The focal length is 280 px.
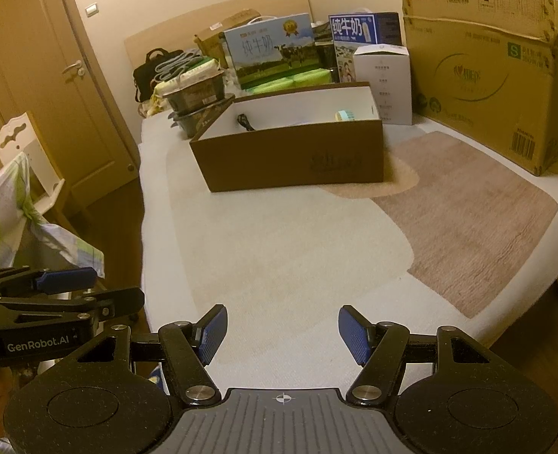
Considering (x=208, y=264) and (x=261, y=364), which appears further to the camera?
(x=208, y=264)

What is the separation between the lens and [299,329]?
314 mm

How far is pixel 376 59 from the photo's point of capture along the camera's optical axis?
1.773ft

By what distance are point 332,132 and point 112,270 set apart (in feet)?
4.231

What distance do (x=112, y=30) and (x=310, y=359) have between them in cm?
209.4

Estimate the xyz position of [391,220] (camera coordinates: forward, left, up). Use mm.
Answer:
(408, -170, 11)

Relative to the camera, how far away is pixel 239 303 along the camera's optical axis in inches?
14.15

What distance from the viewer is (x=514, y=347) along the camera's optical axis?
0.220 metres

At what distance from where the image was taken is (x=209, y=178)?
548 mm

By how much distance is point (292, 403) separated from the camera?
5.3 cm

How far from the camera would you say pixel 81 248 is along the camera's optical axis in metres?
0.763

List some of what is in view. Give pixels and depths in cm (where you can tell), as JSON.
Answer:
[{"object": "small teal fan", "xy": [345, 115]}, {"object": "open brown box", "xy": [294, 157], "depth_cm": 47.9}, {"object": "black cable", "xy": [244, 121]}, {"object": "door", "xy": [60, 90], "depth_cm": 131.7}]

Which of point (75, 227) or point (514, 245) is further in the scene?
point (75, 227)

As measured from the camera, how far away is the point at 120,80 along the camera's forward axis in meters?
1.521

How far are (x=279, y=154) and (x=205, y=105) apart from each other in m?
0.481

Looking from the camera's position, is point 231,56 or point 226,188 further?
point 231,56

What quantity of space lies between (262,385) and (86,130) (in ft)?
6.713

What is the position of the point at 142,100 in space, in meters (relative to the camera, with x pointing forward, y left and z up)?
(1.539, 0.867, 0.816)
